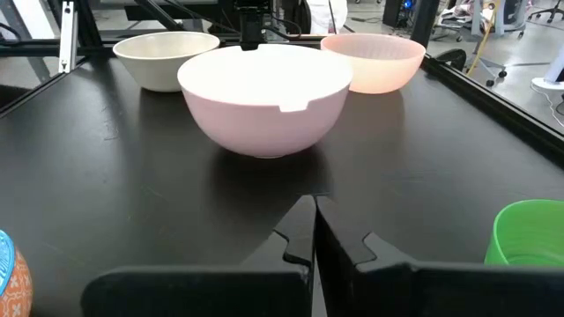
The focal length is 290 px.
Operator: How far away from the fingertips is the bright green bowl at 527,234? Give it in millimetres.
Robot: The fingertips are 201 mm from the bright green bowl at 527,234.
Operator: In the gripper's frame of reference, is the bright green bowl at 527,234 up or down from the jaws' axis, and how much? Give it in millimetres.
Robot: In the tool frame, the vertical correction needed to align with the bright green bowl at 527,234 is 70 mm down.
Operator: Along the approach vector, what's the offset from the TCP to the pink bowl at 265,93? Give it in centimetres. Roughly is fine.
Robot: Estimated 30 cm.
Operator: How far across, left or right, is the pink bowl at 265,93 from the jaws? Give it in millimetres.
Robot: Just about 34 mm to the left.
